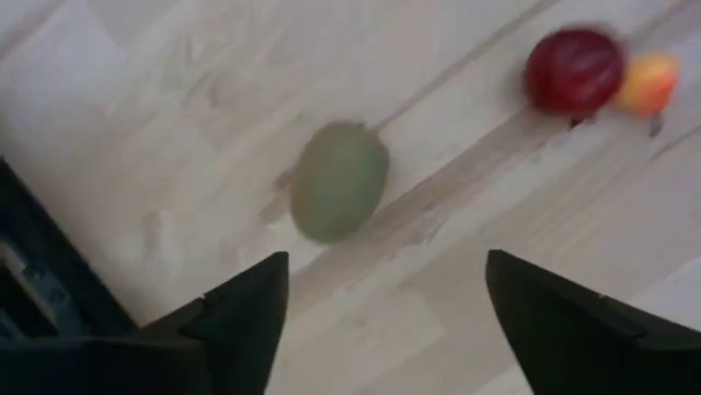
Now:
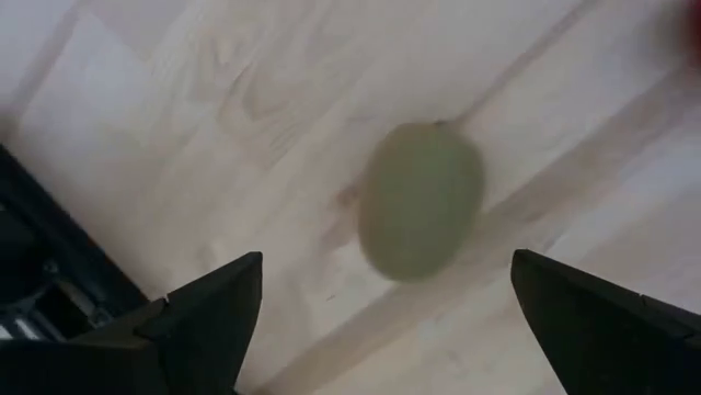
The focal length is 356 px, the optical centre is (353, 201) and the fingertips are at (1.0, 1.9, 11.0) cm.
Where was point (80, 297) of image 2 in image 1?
[16, 253]
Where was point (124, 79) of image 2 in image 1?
[99, 61]
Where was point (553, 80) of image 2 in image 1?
[444, 108]
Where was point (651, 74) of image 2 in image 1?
[507, 111]
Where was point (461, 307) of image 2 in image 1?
[370, 278]
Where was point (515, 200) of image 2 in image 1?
[413, 193]
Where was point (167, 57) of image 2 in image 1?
[144, 48]
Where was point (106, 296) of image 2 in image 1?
[45, 250]
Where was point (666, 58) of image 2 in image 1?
[518, 100]
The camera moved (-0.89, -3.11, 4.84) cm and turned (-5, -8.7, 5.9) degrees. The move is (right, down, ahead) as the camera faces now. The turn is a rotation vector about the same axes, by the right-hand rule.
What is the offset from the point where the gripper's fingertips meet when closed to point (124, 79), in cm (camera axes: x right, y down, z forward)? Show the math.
Same point in image 1: (99, 61)
Lens distortion: small
Without the rotation = (99, 61) rotated by (5, 8.7, -5.9) degrees = (153, 62)
Shift in x = 153 − 124 = 29 px
Pixels from centre = 153 − 353 = -200 px
Depth = (focal length × move right − pixels from centre × move ahead) / shift = (356 × (-0.89) − (-200) × 4.84) / 29 = (-316.84 − (-968)) / 29 = 651.16 / 29 = 22.5 cm
Right of the camera ≈ -14.7 cm
Down from the camera ≈ -7.7 cm
Offset = (right, down, depth) − fingertips = (-14.7, -7.7, 22.5) − (1.0, 1.9, 11.0) = (-15.7, -9.6, 11.5) cm
Would closing now pinch that exact spot? no
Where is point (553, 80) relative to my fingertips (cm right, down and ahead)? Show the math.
Same point in image 1: (444, 108)
Lens distortion: small
Without the rotation = (444, 108) rotated by (5, 8.7, -5.9) degrees = (495, 56)
Shift in x = 495 − 553 = -58 px
Pixels from centre = 495 − 353 = 142 px
Depth = (focal length × move right − pixels from centre × move ahead) / shift = (356 × (-0.89) − 142 × 4.84) / (-58) = (-316.84 − 687.28) / (-58) = -1004.12 / (-58) = 17.3 cm
Right of the camera = (x − centre x) × depth / focal length = (553 − 353) × 17.3 / 356 = 9.7 cm
Down from the camera = (y − centre y) × depth / focal length = (80 − 201) × 17.3 / 356 = -5.9 cm
Offset = (right, down, depth) − fingertips = (9.7, -5.9, 17.3) − (1.0, 1.9, 11.0) = (8.7, -7.8, 6.3) cm
Would closing now pinch that exact spot? no
